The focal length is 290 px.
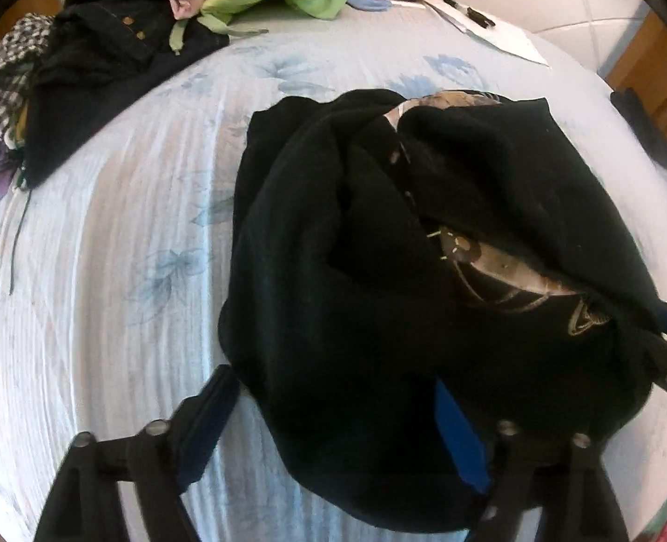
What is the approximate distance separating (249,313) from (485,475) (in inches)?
3.91

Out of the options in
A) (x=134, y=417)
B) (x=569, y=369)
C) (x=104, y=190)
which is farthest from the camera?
(x=104, y=190)

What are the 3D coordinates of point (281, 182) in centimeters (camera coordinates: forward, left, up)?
(10.3, 1.9, 3.3)

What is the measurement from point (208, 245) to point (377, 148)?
3.58 inches

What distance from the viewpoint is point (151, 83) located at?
17.2 cm

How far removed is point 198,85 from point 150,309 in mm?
179

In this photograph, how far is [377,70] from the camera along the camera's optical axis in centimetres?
18.7

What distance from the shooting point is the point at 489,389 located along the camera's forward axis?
8.8 centimetres

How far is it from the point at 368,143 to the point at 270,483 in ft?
0.50

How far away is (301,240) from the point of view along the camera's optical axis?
95 millimetres

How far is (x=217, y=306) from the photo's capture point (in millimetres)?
123

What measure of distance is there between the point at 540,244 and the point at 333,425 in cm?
10.5

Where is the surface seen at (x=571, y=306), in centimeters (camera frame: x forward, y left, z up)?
(8.8, -9.9, -1.2)

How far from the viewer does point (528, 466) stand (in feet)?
0.16

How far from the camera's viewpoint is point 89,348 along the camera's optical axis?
0.364ft

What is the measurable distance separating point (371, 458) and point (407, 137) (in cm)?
12.7

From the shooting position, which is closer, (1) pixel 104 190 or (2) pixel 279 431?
(2) pixel 279 431

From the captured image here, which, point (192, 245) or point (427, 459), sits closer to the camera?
point (427, 459)

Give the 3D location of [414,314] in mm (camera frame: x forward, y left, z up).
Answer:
(93, -27, -14)

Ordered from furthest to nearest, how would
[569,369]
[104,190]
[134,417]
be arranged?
[104,190]
[134,417]
[569,369]

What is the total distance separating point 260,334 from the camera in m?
0.11

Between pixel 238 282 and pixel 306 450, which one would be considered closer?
pixel 306 450

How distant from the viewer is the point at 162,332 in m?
0.12
